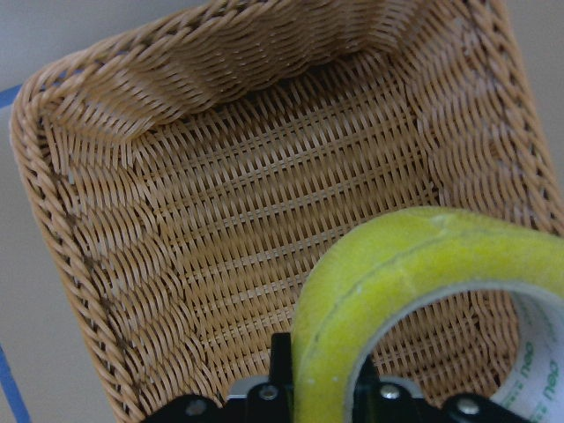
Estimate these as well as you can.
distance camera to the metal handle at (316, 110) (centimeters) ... Can't see any metal handle
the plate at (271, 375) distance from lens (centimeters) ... No plate in view
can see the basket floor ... Yes
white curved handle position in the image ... Not in the image
